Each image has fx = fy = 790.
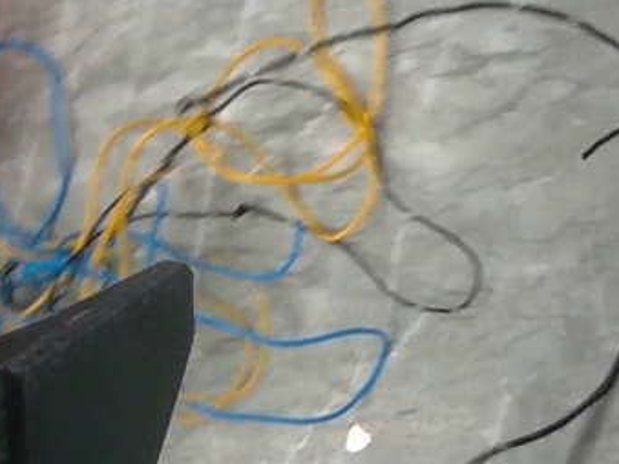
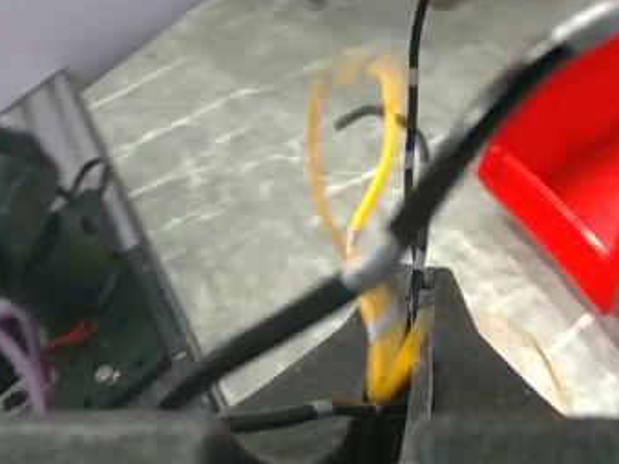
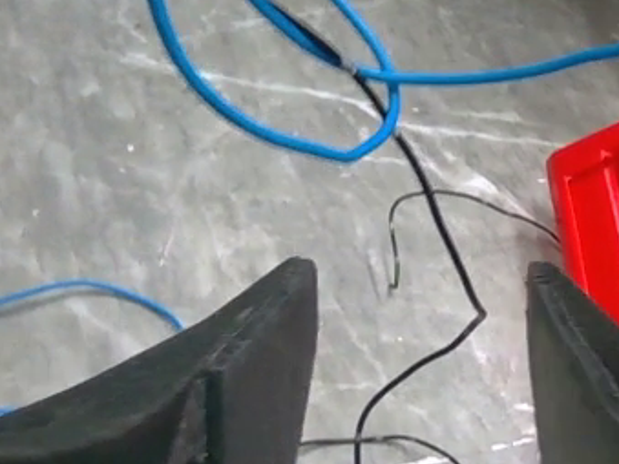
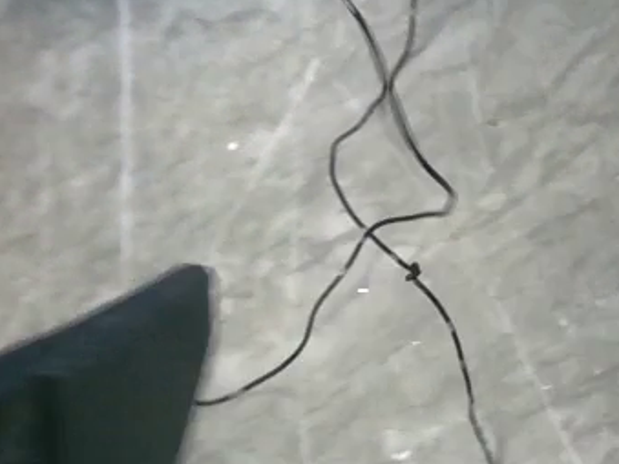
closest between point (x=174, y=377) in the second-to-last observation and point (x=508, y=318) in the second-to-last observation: Point (x=174, y=377) in the second-to-last observation
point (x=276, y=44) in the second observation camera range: 66.2 cm
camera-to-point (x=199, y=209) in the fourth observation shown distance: 31.1 cm
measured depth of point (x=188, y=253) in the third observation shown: 32.5 cm
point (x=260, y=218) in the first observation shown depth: 29.9 cm
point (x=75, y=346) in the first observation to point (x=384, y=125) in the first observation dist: 18.4 cm
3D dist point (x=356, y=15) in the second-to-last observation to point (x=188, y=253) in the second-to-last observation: 14.8 cm
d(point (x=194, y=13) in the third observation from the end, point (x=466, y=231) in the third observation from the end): 40.3 cm
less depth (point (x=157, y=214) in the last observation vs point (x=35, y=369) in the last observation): Point (x=35, y=369) in the last observation
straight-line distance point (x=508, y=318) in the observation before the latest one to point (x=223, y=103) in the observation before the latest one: 15.5 cm
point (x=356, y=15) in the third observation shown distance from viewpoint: 38.9 cm
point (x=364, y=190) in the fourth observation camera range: 27.8 cm
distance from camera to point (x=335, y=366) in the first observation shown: 29.4 cm
